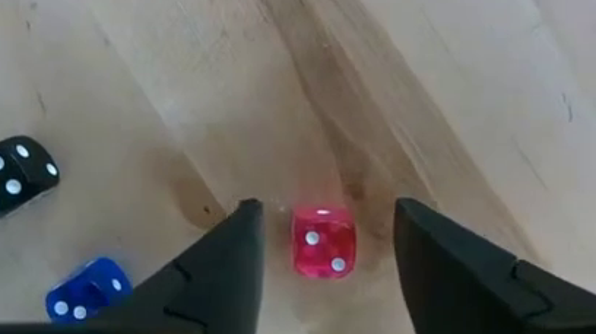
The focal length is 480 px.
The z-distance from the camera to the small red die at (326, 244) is 0.105 m.
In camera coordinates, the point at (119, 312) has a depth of 0.061 m.
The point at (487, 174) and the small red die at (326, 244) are 0.044 m apart.
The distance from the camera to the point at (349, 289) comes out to 0.119 m.
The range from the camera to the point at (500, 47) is 0.112 m.
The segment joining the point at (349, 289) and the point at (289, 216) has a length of 0.024 m.
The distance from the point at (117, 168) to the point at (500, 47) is 0.095 m.
